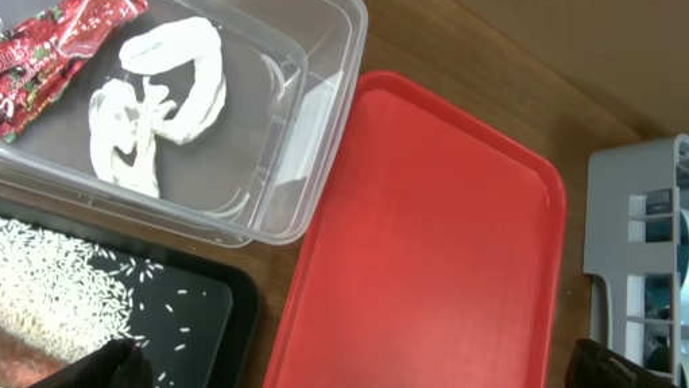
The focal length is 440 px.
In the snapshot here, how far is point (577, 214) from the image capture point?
53.0cm

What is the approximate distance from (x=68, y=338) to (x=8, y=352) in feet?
0.099

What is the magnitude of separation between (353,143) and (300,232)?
0.522 ft

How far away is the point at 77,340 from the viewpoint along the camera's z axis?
0.284 m

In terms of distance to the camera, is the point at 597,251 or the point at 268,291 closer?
the point at 268,291

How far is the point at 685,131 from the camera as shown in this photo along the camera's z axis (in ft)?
1.988

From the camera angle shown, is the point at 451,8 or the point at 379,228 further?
the point at 451,8

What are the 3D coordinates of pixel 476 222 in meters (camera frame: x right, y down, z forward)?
(0.138, 0.031, 0.453)

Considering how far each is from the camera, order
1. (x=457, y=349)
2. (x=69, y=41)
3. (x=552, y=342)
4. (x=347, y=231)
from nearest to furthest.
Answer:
(x=69, y=41), (x=347, y=231), (x=457, y=349), (x=552, y=342)

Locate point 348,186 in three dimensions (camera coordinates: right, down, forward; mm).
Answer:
(4, -6, 393)

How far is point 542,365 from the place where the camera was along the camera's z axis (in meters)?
0.451

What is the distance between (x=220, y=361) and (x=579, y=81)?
54.0 cm

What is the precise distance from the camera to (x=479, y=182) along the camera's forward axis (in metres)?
0.463

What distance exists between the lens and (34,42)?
11.47 inches

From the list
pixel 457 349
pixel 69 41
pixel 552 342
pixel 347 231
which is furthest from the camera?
pixel 552 342

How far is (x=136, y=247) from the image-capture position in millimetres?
309

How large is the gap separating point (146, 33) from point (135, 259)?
168 mm

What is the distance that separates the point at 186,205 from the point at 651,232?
47.7cm

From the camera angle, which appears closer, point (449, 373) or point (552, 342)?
point (449, 373)

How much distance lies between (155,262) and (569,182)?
18.61 inches

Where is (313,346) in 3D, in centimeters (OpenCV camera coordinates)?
(-2.5, 12.5, 35.4)

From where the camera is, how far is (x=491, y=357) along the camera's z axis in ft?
1.420

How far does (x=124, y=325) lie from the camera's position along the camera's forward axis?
0.298 metres
